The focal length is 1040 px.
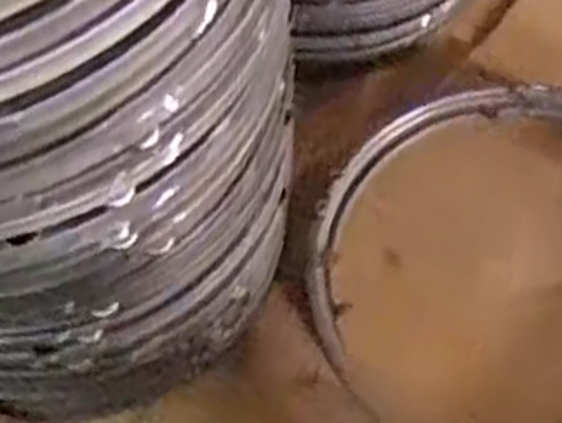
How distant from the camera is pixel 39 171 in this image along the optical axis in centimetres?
49.3

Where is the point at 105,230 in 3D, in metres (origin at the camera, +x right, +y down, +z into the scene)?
(-0.096, 0.011, 0.568)

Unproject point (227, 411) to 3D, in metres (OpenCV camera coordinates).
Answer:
(-0.047, 0.176, 0.912)

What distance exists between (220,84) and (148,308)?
0.224 m

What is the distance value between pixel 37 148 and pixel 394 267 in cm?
54.8

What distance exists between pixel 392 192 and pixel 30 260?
1.621ft

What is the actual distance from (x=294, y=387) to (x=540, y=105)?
36.0 centimetres

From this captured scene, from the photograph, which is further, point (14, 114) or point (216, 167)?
point (216, 167)

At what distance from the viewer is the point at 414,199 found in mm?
991

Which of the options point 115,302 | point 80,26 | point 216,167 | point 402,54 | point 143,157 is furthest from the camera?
point 402,54

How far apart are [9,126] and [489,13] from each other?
783 millimetres

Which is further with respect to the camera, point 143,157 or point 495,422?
point 495,422

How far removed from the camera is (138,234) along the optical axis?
59.4cm

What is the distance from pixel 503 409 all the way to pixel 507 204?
7.72 inches

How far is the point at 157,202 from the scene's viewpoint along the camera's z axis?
1.902 feet

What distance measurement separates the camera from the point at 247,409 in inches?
36.00

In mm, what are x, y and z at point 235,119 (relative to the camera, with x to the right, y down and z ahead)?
(-26, -53, 600)

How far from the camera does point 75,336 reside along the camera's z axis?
0.711 metres

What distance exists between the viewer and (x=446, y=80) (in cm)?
113.4

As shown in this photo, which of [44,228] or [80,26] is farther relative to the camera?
[44,228]

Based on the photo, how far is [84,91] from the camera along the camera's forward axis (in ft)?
1.483

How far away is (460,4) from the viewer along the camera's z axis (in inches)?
43.00

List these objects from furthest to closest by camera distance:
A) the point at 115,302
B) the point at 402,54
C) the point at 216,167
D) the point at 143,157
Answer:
the point at 402,54 > the point at 115,302 > the point at 216,167 > the point at 143,157
